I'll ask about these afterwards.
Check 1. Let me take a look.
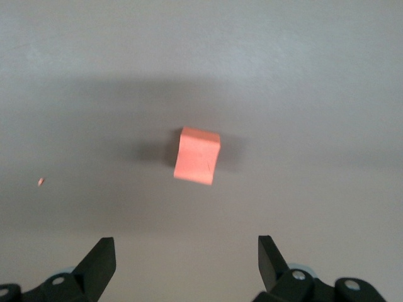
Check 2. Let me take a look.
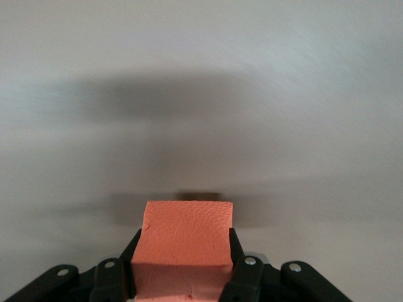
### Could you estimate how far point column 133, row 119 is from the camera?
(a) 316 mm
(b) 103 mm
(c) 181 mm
c

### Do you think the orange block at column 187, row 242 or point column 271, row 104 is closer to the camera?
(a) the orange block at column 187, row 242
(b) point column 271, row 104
a

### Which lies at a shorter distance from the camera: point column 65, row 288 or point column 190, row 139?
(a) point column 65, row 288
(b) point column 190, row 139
a

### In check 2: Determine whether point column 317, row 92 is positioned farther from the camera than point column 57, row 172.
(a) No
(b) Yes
a

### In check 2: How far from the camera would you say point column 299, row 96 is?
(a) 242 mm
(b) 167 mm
b

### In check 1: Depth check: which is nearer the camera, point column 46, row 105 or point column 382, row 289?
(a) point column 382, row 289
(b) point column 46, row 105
b

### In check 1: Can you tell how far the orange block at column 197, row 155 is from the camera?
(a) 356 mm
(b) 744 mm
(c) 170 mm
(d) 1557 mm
a

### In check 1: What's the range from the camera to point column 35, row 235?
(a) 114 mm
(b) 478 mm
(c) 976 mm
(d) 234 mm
b

